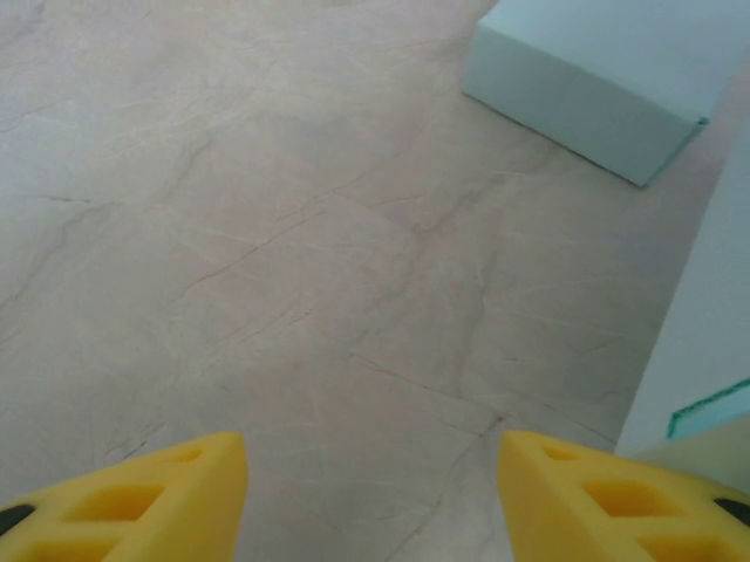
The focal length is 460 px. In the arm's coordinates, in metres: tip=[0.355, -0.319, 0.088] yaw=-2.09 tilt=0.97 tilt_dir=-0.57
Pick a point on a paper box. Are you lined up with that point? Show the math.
Paper box: pixel (586, 82)
Spot straight below the gripper: (355, 489)
Gap right in the image ~ 0.095 m
Gap up in the image ~ 0.154 m
Image right, in the arm's axes = (cos(yaw), sin(yaw)) = (cos(-2.09), sin(-2.09)) = (-0.496, -0.868)
Image up, in the arm's axes = (-sin(yaw), cos(yaw)) = (0.868, -0.496)
Move = gap right * image right + gap up * image up = 0.095 * (-0.496, -0.868) + 0.154 * (0.868, -0.496) = (0.087, -0.159) m
New position = tip + move = (0.355, -0.319) + (0.087, -0.159) = (0.442, -0.478) m
Distance to move = sqrt(0.087**2 + (-0.159)**2) = 0.181 m
Lined up (within 0.02 m)? 0.181 >= 0.02, so no
